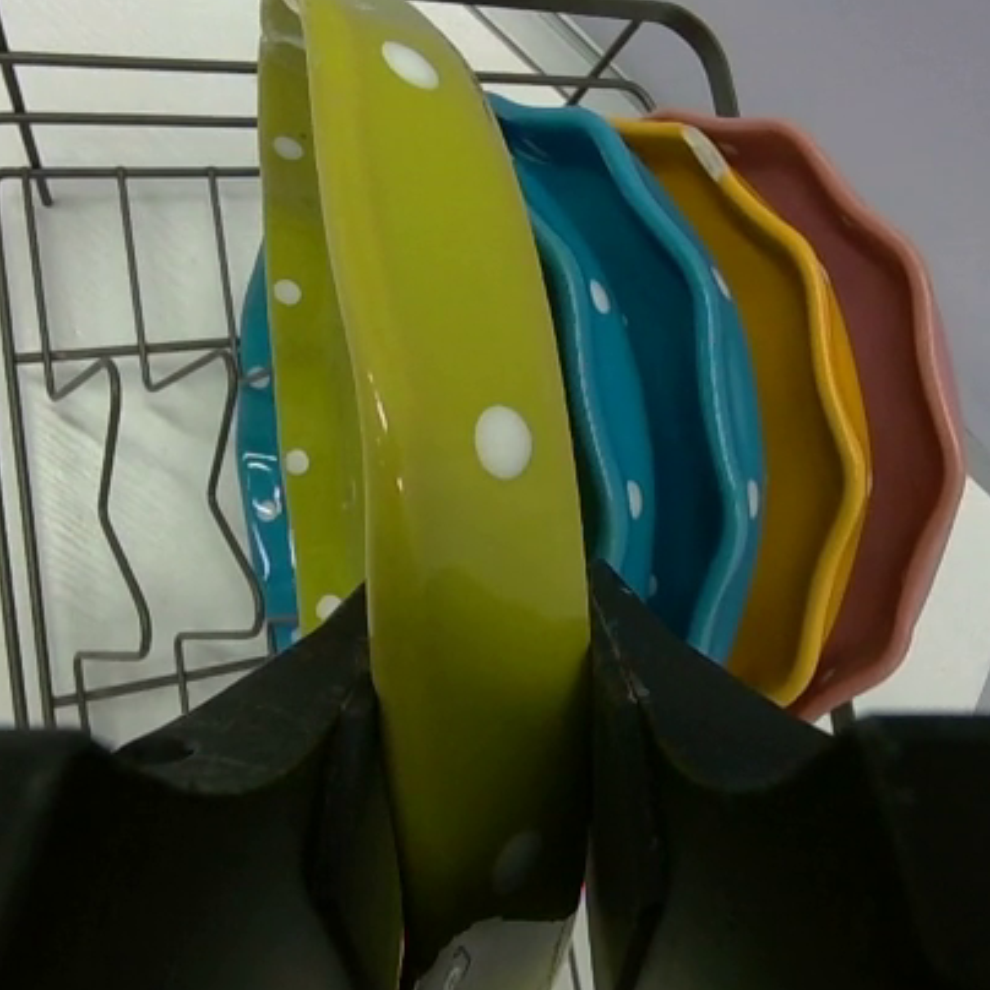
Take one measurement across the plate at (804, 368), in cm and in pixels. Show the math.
Physical size ≈ 12.2 cm
Edges: (717, 151), (820, 655)
Size in the image = √((820 − 717)² + (655 − 151)²) = 514 px
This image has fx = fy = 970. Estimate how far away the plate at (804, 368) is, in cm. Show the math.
Distance = focal length × physical size / size in the image = 970 × 12.2 / 514 = 23.0 cm
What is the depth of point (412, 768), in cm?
9.4
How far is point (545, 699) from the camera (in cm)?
9.9
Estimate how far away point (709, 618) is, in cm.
20.2
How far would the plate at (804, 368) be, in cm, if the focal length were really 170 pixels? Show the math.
Distance = focal length × physical size / size in the image = 170 × 12.2 / 514 = 4.0 cm
